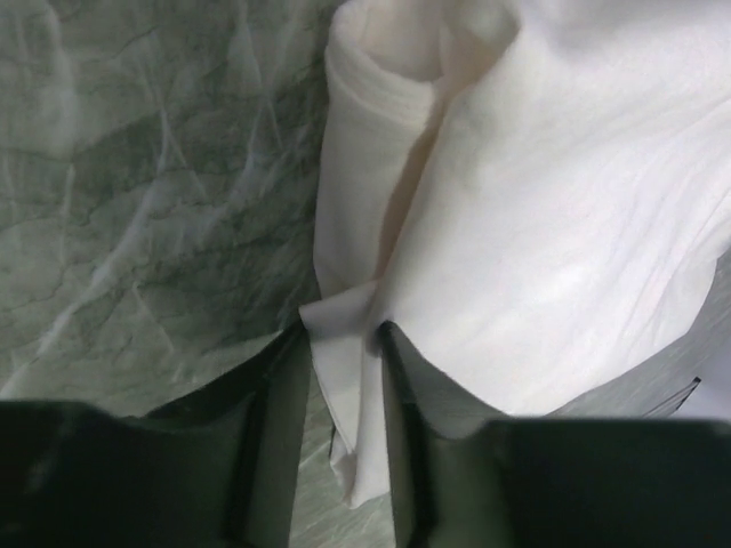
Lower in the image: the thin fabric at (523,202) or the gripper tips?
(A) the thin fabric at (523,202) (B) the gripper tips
B
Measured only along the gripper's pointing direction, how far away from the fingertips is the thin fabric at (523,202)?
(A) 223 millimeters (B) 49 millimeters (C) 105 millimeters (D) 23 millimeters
D
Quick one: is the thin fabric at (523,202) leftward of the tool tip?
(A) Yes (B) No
B
